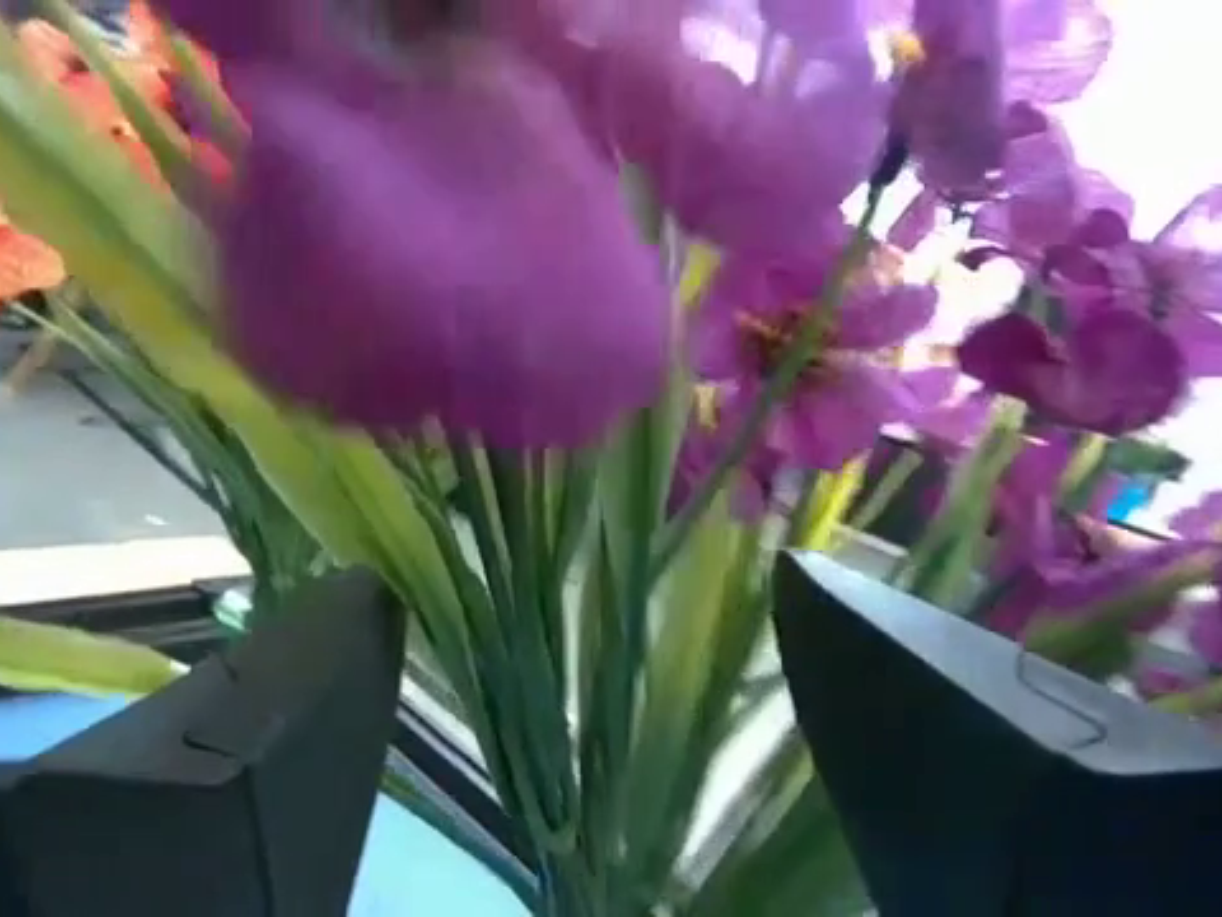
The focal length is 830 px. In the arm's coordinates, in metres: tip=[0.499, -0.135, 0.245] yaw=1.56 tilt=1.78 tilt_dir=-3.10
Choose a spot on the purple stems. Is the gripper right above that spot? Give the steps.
Purple stems: pixel (589, 635)
Spot straight below the gripper: (613, 592)
Error right in the picture ≈ -0.002 m
Error up in the picture ≈ -0.003 m
Picture right, in the arm's axes = (cos(yaw), sin(yaw)) = (cos(1.56), sin(1.56)) = (0.011, 1.000)
Picture up, in the arm's axes = (-sin(yaw), cos(yaw)) = (-1.000, 0.011)
Move = error right × picture right + error up × picture up = -0.002 × (0.011, 1.000) + (-0.003) × (-1.000, 0.011) = (0.003, -0.002) m
Target = tip + move = (0.499, -0.135) + (0.003, -0.002) = (0.502, -0.137) m
Length of the move = √(0.003² + (-0.002)²) = 0.004 m
Lined up (within 0.02 m)? 0.004 < 0.02, so yes
